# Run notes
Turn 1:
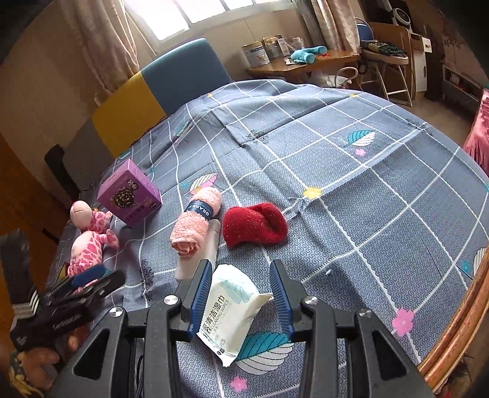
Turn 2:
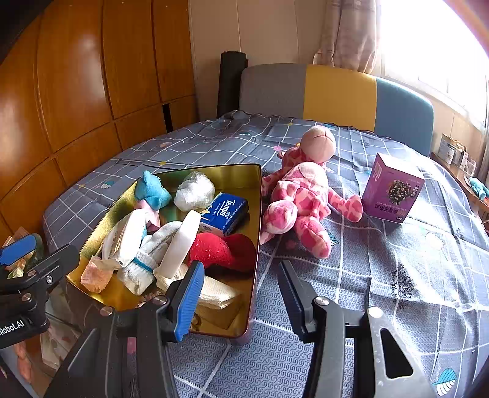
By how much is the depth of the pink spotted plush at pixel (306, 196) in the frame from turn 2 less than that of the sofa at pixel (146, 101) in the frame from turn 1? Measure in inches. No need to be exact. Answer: 19 inches
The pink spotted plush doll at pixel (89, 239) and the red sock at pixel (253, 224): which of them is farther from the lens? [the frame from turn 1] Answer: the pink spotted plush doll
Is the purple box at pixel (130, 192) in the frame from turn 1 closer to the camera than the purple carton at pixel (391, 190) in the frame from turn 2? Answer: no
